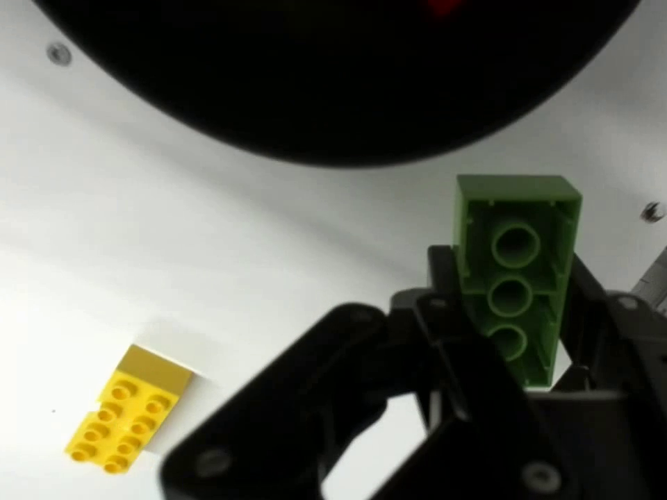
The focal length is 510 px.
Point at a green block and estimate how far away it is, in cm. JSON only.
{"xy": [518, 209], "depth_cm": 14.9}
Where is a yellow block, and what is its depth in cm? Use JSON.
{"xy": [147, 382], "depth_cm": 23.6}
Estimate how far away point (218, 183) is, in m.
0.21
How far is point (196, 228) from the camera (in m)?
0.22
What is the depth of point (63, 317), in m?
0.24
